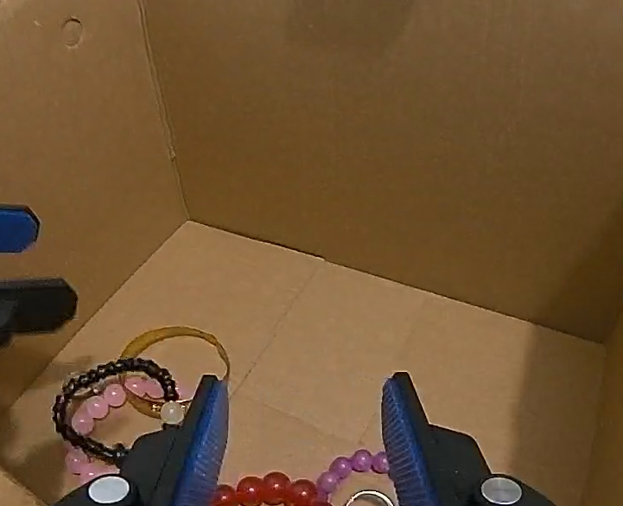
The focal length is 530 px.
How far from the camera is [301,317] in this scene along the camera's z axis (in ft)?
1.026

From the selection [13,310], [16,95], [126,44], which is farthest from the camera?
[126,44]

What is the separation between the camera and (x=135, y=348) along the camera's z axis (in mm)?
296

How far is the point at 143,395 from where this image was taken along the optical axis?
0.868ft

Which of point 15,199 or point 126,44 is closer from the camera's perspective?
point 15,199

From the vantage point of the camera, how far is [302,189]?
319 millimetres

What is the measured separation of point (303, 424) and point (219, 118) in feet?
0.605

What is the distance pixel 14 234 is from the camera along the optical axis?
16.7 cm

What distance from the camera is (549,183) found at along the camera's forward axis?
24.1cm

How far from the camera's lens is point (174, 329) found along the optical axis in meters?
0.305

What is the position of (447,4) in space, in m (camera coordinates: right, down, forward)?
(0.060, -0.110, 0.213)

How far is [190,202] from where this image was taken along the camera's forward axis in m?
0.377

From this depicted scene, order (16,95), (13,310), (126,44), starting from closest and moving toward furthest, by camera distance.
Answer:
(13,310)
(16,95)
(126,44)

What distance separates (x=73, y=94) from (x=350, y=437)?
0.760ft

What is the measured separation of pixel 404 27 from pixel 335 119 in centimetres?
6.6

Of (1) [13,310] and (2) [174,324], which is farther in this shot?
(2) [174,324]

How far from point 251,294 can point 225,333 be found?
0.110 ft

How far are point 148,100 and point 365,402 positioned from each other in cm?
22.3

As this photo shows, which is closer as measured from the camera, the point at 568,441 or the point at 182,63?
the point at 568,441

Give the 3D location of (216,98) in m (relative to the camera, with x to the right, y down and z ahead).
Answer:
(-0.056, -0.092, 0.304)

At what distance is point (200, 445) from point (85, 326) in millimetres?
253

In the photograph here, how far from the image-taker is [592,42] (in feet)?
0.626

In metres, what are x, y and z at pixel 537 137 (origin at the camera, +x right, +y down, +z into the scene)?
(0.106, -0.054, 0.230)
